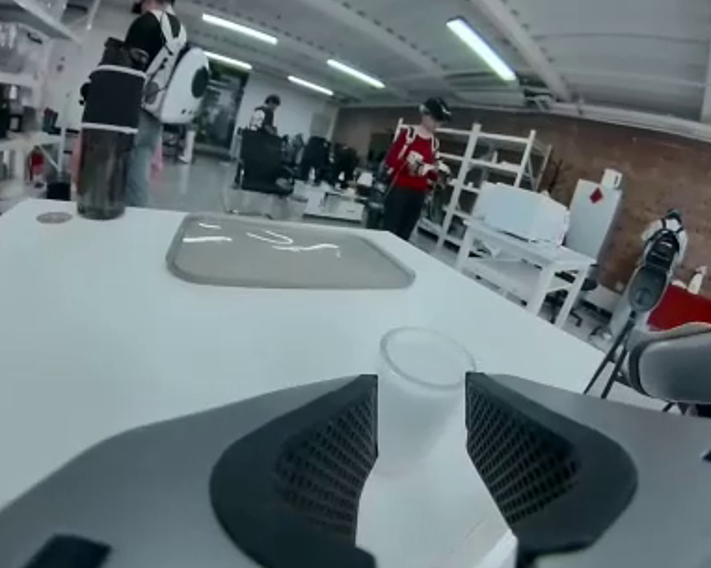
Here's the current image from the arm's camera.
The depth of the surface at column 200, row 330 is 26cm.
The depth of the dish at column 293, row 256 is 47cm.
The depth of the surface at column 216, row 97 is 469cm.
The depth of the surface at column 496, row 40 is 227cm.
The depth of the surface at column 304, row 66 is 468cm.
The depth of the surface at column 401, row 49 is 327cm.
